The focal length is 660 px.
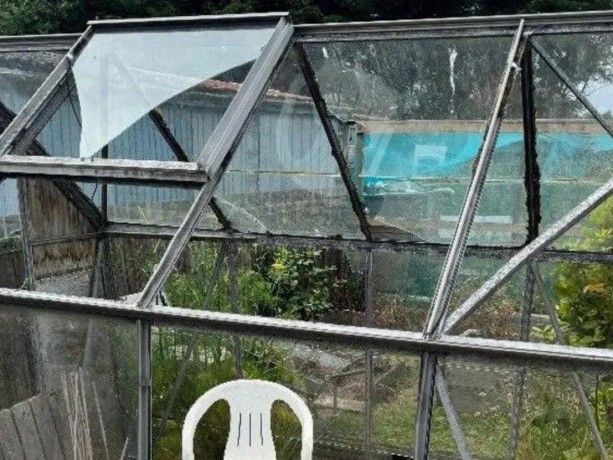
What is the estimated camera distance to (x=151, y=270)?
446 cm

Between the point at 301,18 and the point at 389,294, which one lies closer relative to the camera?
the point at 389,294

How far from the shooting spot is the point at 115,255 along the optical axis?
177 inches

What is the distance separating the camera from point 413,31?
2726mm

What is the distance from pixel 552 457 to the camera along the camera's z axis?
3104mm

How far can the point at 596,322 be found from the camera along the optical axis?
3.50 metres

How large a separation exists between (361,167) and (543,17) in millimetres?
1505

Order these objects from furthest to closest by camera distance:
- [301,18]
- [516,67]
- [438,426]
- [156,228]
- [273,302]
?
[301,18]
[273,302]
[156,228]
[438,426]
[516,67]

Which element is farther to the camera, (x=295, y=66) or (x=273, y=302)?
(x=273, y=302)

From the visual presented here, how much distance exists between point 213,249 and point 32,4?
857 cm

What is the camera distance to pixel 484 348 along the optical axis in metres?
1.88

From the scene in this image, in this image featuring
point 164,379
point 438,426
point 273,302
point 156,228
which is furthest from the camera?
point 273,302

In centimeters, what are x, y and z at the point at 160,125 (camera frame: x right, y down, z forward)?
(-78, -56, 353)

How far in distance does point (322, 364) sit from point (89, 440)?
1.71 m

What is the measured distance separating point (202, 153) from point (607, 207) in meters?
2.17

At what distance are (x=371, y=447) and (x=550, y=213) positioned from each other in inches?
66.5

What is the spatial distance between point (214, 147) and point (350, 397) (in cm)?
216

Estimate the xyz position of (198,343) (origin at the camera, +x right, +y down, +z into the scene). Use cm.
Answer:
(-64, 67, 390)

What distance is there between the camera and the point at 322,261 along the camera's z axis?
5.75 m

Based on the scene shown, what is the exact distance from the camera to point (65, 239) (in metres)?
4.22

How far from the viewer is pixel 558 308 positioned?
372cm

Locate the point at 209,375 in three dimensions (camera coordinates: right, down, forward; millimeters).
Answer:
(-574, 865, 3921)

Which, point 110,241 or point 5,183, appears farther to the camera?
point 110,241
